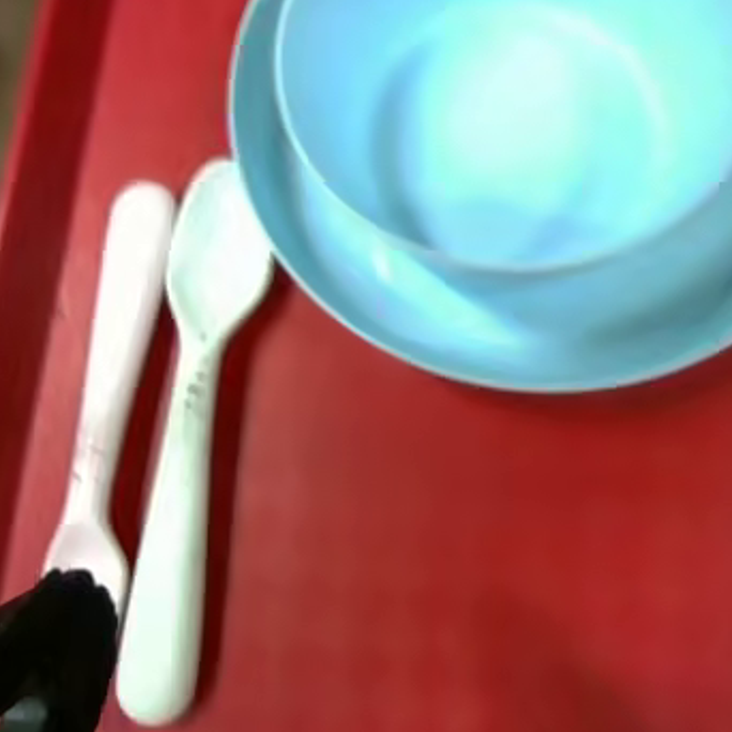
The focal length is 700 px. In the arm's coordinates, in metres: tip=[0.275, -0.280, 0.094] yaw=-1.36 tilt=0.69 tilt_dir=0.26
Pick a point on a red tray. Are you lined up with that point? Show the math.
Red tray: pixel (504, 557)
Going straight down, the gripper lands at: (456, 570)
Gap right in the image ≈ 0.013 m
Gap up in the image ≈ 0.003 m
Image right, in the arm's axes = (cos(yaw), sin(yaw)) = (cos(-1.36), sin(-1.36)) = (0.209, -0.978)
Image up, in the arm's axes = (-sin(yaw), cos(yaw)) = (0.978, 0.209)
Move = gap right × image right + gap up × image up = 0.013 × (0.209, -0.978) + 0.003 × (0.978, 0.209) = (0.006, -0.012) m
New position = tip + move = (0.275, -0.280) + (0.006, -0.012) = (0.281, -0.292) m
Length of the move = √(0.006² + (-0.012)²) = 0.013 m
Lined up (within 0.02 m)? 0.013 < 0.02, so yes
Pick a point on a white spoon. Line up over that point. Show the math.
White spoon: pixel (219, 255)
Going straight down, the gripper lands at: (456, 570)
Gap right in the image ≈ -0.072 m
Gap up in the image ≈ 0.090 m
Image right, in the arm's axes = (cos(yaw), sin(yaw)) = (cos(-1.36), sin(-1.36)) = (0.209, -0.978)
Image up, in the arm's axes = (-sin(yaw), cos(yaw)) = (0.978, 0.209)
Move = gap right × image right + gap up × image up = -0.072 × (0.209, -0.978) + 0.090 × (0.978, 0.209) = (0.073, 0.089) m
New position = tip + move = (0.275, -0.280) + (0.073, 0.089) = (0.348, -0.191) m
Length of the move = √(0.073² + 0.089²) = 0.115 m
Lined up before moving (within 0.02 m)? 0.115 ≥ 0.02, so no
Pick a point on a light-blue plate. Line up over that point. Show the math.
Light-blue plate: pixel (424, 322)
Going straight down, the gripper lands at: (456, 570)
Gap right in the image ≈ -0.009 m
Gap up in the image ≈ 0.068 m
Image right, in the arm's axes = (cos(yaw), sin(yaw)) = (cos(-1.36), sin(-1.36)) = (0.209, -0.978)
Image up, in the arm's axes = (-sin(yaw), cos(yaw)) = (0.978, 0.209)
Move = gap right × image right + gap up × image up = -0.009 × (0.209, -0.978) + 0.068 × (0.978, 0.209) = (0.065, 0.023) m
New position = tip + move = (0.275, -0.280) + (0.065, 0.023) = (0.340, -0.257) m
Length of the move = √(0.065² + 0.023²) = 0.069 m
Lined up before moving (within 0.02 m)? 0.069 ≥ 0.02, so no
